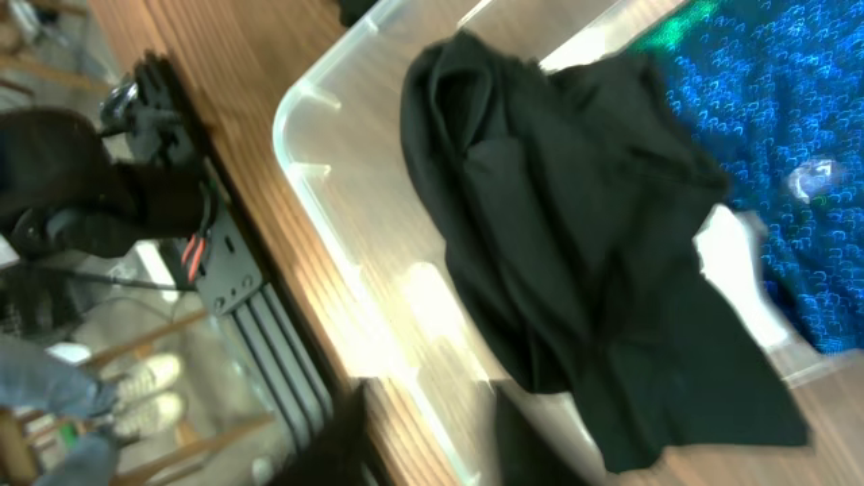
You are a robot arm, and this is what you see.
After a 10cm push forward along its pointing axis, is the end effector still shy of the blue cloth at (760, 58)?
yes
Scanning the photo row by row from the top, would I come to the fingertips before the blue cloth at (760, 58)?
no
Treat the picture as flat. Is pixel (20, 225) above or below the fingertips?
above
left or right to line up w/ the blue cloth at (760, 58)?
right
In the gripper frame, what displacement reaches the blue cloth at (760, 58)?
16.2cm right; 6.4cm up; 15.9cm forward
